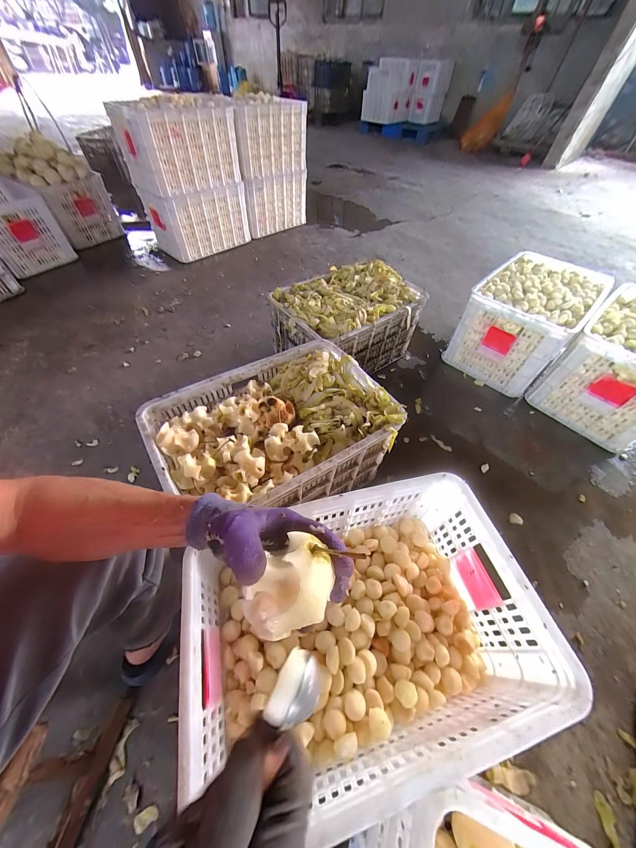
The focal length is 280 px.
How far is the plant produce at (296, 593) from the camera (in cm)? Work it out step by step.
Edges: (289, 532), (289, 636)
Real span ~ 8.3 cm
Span in pixels = 636 - 532 = 104 px
Depth = focal length * real span / span in pixels = 280 * 8.3 / 104 = 22.3 cm
